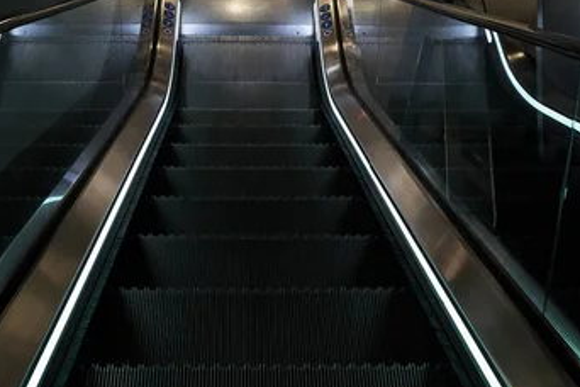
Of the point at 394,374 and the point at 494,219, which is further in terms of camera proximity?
the point at 494,219

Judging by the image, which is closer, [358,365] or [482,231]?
[358,365]

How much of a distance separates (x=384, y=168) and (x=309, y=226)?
1.58 ft

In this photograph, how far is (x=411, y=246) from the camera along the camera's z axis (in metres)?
3.17

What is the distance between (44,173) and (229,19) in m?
5.21

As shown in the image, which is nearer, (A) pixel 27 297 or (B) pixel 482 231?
(A) pixel 27 297

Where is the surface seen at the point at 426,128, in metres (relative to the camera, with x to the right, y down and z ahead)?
(0.67, -0.32, 3.89)

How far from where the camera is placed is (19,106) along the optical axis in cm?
307

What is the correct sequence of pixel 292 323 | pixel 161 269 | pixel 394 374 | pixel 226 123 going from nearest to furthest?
pixel 394 374, pixel 292 323, pixel 161 269, pixel 226 123

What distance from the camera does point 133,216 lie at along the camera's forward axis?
3632 millimetres

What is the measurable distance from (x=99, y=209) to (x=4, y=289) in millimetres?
824

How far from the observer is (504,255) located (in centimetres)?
271

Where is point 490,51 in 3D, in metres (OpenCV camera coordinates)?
(0.85, -0.60, 3.39)

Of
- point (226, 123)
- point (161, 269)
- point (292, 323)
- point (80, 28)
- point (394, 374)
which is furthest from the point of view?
point (226, 123)

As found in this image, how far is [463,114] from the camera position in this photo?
3452 millimetres

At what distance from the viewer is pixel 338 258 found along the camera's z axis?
133 inches

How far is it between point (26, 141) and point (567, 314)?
210cm

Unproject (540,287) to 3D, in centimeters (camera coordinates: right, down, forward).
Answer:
(73, 27, 236)

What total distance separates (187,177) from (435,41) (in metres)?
1.51

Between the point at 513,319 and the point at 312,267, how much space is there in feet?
3.85

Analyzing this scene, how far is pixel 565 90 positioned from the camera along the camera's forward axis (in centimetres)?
249

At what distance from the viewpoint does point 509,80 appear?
3343mm

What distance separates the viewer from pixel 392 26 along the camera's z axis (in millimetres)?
5427
